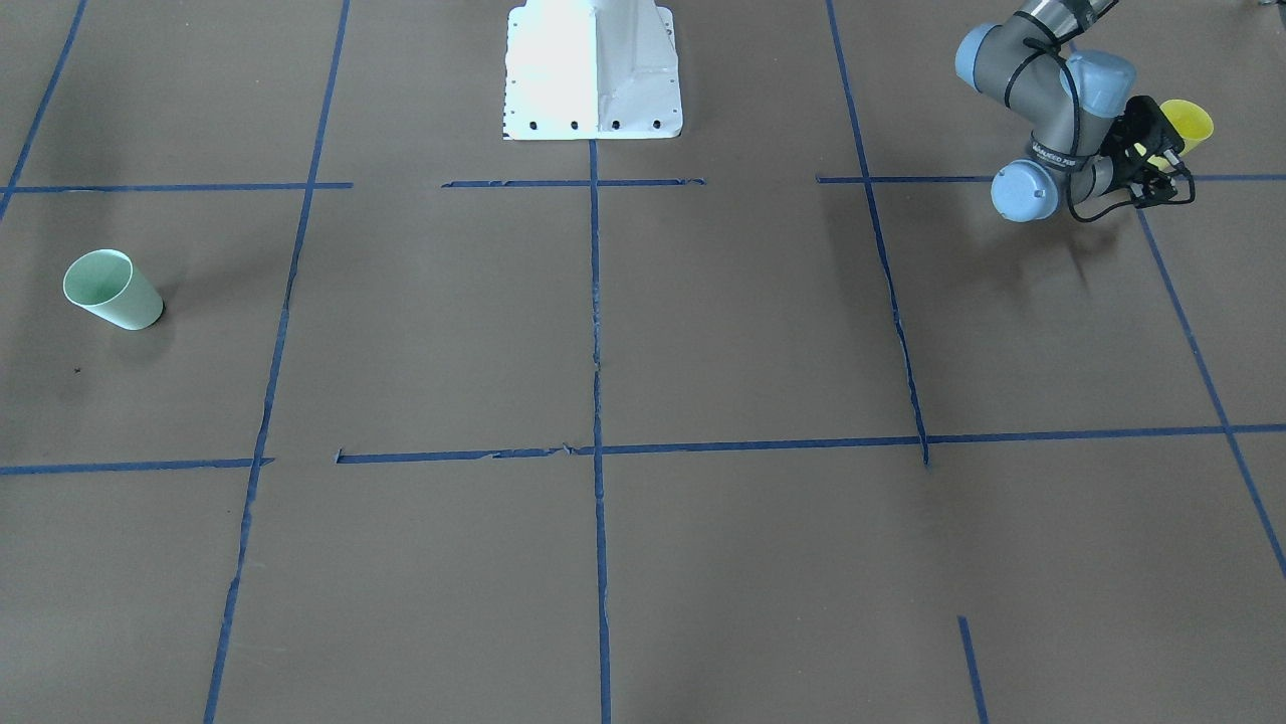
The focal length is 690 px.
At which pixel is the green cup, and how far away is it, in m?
(106, 283), 0.853 m
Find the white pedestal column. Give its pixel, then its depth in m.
(578, 70), 0.995 m
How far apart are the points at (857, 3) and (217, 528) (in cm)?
122.8
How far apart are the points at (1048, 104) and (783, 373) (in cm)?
43.6
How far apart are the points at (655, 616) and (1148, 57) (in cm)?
120.9
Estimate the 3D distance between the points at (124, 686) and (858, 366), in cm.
89.3
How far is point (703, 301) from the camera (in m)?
0.93
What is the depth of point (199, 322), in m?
0.88
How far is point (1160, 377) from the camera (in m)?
0.91
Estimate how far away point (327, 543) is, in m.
0.78
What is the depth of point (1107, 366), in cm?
92.0
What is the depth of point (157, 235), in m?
0.93
